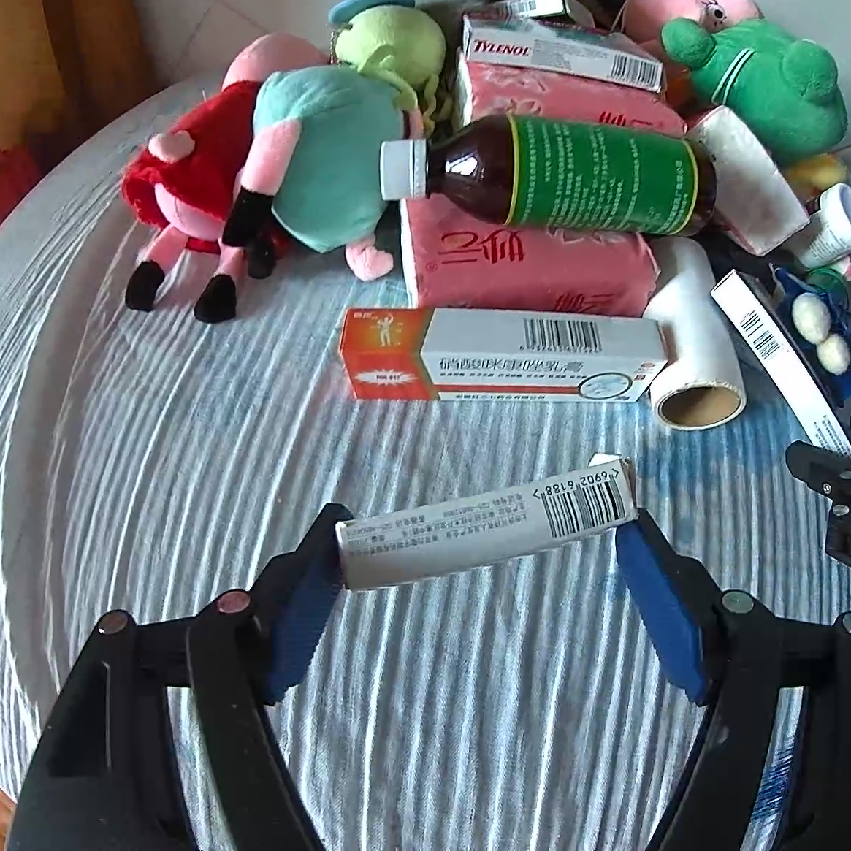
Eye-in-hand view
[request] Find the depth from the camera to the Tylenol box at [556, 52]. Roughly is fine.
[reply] Approximately 0.19 metres.
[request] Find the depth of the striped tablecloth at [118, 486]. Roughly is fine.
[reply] Approximately 0.15 metres.
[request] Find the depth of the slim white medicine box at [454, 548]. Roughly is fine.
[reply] Approximately 0.10 metres.
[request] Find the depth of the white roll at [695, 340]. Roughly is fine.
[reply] Approximately 0.17 metres.
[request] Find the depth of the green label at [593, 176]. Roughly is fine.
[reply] Approximately 0.16 metres.
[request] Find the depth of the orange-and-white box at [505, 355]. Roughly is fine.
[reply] Approximately 0.17 metres.
